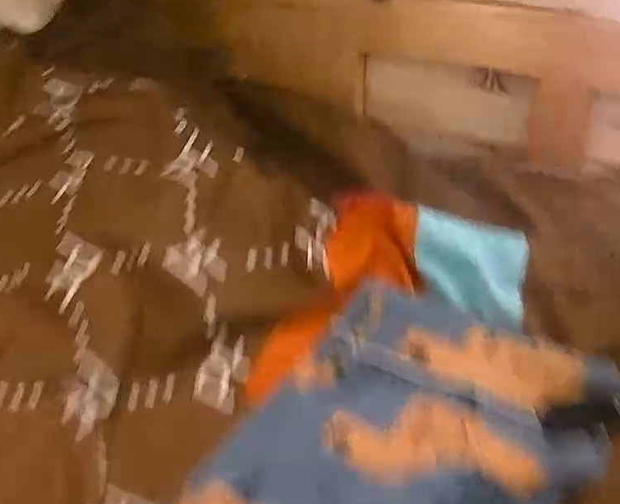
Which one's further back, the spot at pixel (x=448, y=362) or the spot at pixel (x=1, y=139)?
the spot at pixel (x=1, y=139)
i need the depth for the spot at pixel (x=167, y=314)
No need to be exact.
294 millimeters
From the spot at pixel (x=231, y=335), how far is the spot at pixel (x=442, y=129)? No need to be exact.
299 millimeters
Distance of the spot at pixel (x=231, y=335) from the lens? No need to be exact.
298 millimeters
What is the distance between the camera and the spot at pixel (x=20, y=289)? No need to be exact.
290 millimeters
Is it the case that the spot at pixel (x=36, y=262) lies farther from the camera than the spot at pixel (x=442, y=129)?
no
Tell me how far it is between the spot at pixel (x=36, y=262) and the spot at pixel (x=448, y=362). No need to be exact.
216 millimeters
